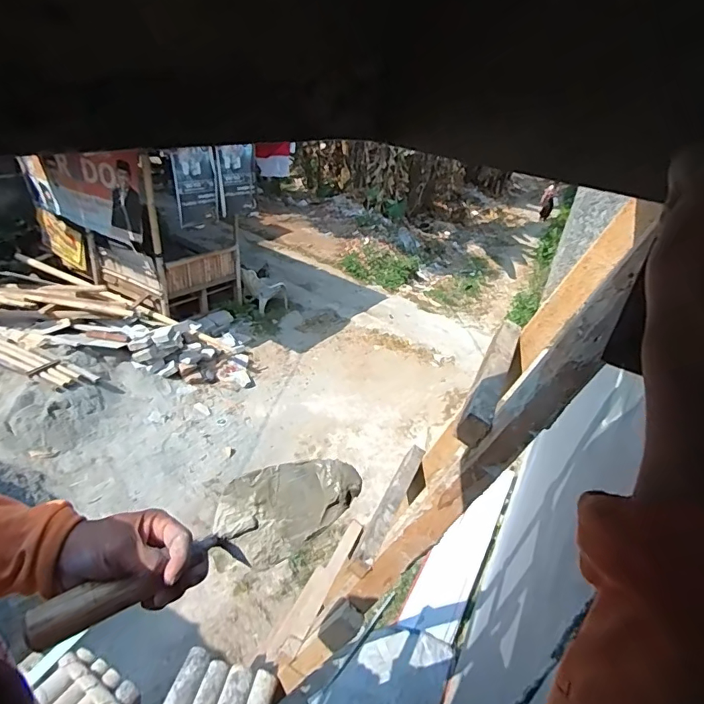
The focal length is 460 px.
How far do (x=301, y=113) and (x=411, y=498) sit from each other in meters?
1.086

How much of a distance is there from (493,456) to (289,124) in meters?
0.619

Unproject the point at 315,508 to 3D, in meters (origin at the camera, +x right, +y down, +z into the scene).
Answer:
(-0.039, 0.165, 0.487)

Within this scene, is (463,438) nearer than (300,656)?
Yes

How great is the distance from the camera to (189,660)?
131.6 centimetres

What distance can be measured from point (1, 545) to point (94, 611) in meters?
0.092

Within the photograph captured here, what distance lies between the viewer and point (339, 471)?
1.614 feet

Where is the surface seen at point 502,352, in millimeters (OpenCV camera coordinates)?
(287, 2, 880)

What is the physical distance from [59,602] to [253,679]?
1.143 metres

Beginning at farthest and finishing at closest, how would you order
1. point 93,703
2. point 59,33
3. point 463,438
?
point 93,703 > point 463,438 > point 59,33

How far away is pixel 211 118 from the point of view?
6.92 inches

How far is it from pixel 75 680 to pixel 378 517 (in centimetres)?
94.7

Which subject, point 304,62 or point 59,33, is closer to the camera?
point 59,33

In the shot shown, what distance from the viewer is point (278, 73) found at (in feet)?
0.648

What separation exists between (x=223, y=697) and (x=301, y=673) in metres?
0.222

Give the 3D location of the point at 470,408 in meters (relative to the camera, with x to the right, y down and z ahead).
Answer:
(0.184, 0.087, 0.717)

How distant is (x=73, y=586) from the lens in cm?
38.1

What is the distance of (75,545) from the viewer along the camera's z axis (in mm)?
377

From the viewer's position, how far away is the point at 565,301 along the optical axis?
0.898 m

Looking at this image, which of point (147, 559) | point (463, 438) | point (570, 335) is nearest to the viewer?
point (147, 559)

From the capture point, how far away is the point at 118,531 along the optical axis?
384 millimetres

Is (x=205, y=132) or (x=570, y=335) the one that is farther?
(x=570, y=335)

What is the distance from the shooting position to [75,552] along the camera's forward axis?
0.372 metres
